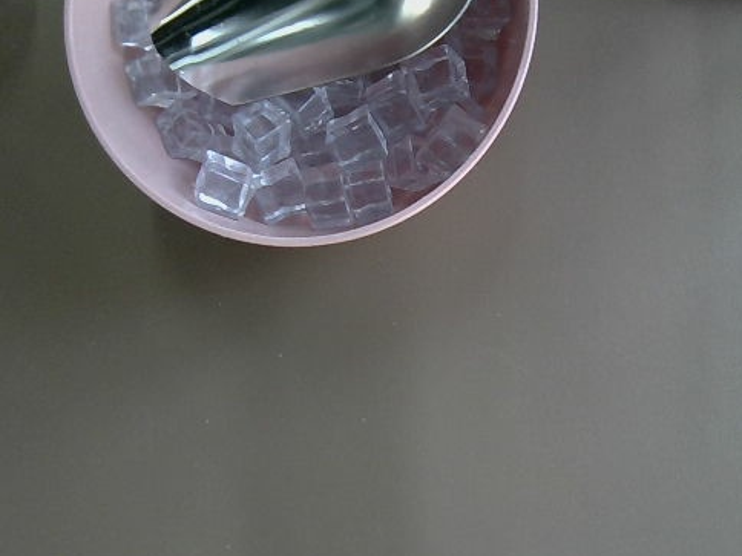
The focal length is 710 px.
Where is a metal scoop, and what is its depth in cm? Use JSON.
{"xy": [321, 11], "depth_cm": 30.6}
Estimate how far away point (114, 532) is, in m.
0.399
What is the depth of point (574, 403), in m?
0.391
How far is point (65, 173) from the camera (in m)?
0.405
